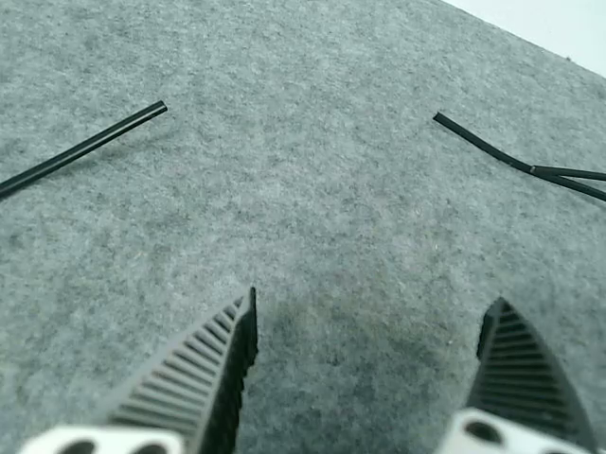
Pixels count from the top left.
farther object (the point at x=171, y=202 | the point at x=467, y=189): point at x=467, y=189
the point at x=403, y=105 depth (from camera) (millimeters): 223
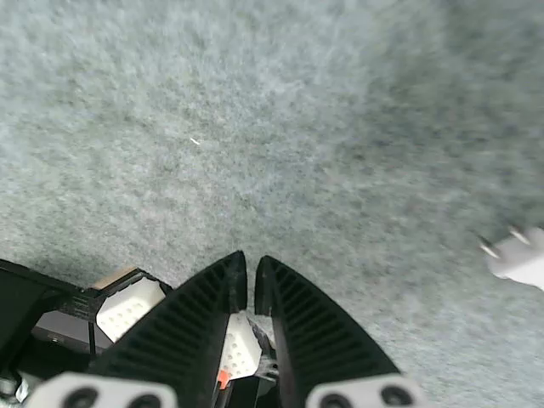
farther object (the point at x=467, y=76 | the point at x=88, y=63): point at x=88, y=63
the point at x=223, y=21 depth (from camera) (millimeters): 126
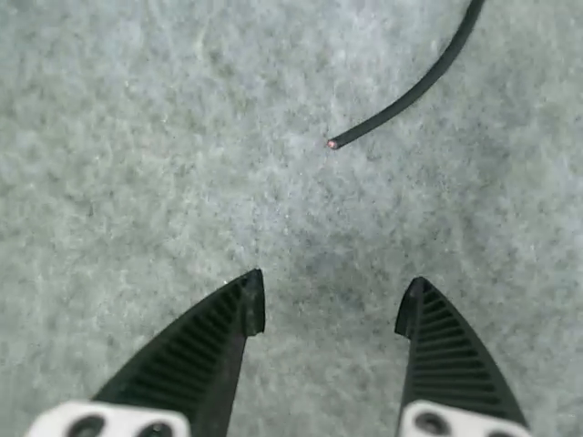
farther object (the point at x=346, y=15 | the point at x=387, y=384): point at x=387, y=384
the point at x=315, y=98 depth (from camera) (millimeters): 151
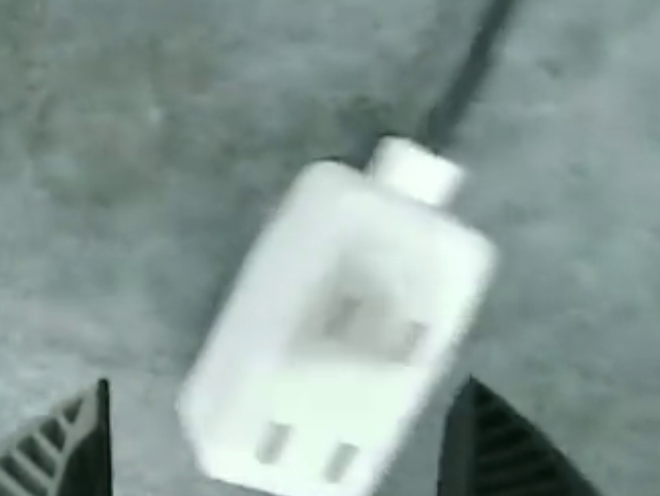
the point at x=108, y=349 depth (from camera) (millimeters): 144
